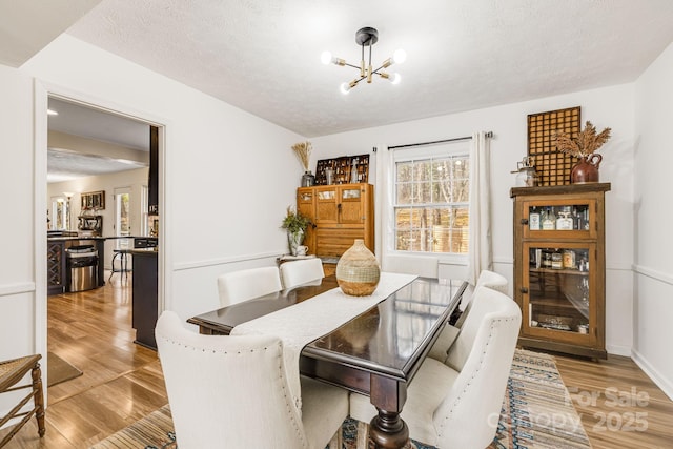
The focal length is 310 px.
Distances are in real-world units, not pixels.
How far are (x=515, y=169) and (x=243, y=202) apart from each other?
3.07 m

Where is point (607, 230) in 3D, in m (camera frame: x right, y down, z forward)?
(2.64, 0.06, 2.98)

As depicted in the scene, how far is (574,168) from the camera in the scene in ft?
9.45

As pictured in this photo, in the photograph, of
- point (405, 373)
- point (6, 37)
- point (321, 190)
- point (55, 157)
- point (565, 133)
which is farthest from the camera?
point (55, 157)

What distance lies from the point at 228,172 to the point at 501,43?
2.74 meters

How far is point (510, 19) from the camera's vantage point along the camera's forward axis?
1.95 metres

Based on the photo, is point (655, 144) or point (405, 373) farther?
point (655, 144)

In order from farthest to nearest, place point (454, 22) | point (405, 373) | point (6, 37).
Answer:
point (454, 22), point (6, 37), point (405, 373)

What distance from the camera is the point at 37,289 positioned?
2.02m

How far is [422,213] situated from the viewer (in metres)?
3.95

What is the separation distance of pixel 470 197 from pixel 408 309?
88.9 inches

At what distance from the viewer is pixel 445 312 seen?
5.33 ft

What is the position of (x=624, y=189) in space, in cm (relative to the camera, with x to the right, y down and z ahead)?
(275, -33, 292)

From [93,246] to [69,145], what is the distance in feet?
6.07

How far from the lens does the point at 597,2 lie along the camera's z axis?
179cm

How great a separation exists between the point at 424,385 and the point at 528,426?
1.05 m

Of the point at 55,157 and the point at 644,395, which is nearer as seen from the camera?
the point at 644,395

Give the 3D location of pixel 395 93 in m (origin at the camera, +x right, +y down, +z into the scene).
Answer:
(0.60, -1.32, 3.06)

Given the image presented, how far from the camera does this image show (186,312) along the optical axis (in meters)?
2.94

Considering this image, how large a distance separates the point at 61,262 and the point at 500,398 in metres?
6.66

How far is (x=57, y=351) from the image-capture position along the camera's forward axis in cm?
290

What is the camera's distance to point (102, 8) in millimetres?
1854

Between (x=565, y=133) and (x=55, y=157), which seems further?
(x=55, y=157)
